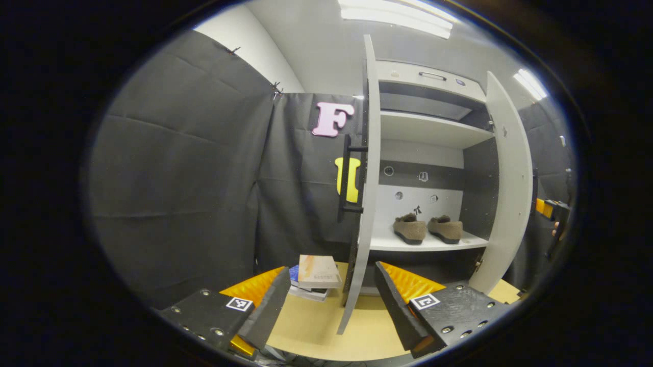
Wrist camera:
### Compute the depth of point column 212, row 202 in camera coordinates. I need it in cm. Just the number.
75.7

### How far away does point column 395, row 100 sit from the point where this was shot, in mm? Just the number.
586

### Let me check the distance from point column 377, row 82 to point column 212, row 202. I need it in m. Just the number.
0.956

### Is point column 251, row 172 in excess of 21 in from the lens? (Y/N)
Y

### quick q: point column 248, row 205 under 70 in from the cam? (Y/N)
Y

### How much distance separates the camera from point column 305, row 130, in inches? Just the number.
46.9

